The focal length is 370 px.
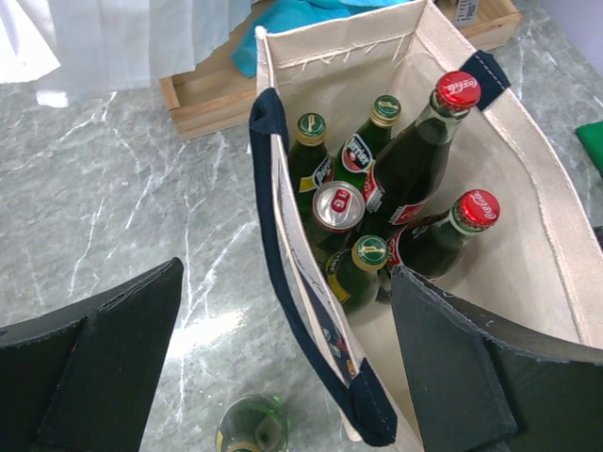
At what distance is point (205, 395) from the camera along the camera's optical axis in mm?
418

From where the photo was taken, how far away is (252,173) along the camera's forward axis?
51.8 centimetres

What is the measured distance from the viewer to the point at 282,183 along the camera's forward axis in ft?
0.771

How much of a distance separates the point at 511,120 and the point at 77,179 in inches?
20.36

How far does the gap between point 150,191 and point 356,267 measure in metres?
0.326

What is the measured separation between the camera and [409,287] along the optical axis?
12.4 centimetres

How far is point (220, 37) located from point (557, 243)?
40.7 cm

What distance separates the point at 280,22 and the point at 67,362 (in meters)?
0.612

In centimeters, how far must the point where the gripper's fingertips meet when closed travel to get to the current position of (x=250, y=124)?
14.6

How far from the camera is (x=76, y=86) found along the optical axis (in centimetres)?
26.1

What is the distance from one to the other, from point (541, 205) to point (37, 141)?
615mm

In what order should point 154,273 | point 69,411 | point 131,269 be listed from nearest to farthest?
point 69,411 < point 154,273 < point 131,269

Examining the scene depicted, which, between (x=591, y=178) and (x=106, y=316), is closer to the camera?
(x=106, y=316)

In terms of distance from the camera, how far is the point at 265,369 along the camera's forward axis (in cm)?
43.1

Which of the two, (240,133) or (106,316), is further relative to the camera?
(240,133)

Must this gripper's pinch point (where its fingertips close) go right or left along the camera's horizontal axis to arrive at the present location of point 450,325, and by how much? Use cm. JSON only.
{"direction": "right", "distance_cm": 4.2}

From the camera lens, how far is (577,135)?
1.863ft

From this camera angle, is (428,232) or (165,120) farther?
(165,120)

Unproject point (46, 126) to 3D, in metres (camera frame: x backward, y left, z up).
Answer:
(-0.529, 0.368, 0.148)

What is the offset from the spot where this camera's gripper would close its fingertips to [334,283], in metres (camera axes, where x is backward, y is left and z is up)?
(-0.204, -0.038, -0.035)

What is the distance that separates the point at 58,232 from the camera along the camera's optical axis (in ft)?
1.559

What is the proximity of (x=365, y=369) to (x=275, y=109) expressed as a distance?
17.0cm

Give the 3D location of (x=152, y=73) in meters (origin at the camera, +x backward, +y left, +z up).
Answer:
(-0.348, 0.141, 0.147)

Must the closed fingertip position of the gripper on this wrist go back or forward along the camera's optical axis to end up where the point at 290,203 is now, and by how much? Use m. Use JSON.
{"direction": "forward", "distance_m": 0.076}

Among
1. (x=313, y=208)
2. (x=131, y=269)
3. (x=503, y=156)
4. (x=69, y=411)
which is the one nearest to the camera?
(x=69, y=411)

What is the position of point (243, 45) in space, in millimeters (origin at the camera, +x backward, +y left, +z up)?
(-553, 85, 276)

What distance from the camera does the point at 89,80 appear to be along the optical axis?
0.278 metres
